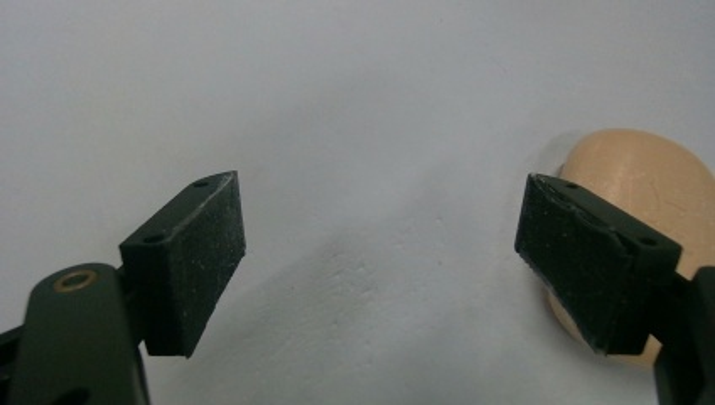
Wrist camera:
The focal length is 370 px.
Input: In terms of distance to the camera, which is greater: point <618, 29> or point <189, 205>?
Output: point <618, 29>
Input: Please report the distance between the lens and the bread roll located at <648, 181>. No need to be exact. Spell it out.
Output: thirteen centimetres
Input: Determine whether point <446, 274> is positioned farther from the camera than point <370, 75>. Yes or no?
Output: no
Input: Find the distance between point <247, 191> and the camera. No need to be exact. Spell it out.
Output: fifteen centimetres
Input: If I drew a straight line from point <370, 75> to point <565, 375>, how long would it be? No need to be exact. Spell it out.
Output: fifteen centimetres
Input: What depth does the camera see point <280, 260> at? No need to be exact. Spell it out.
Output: fourteen centimetres
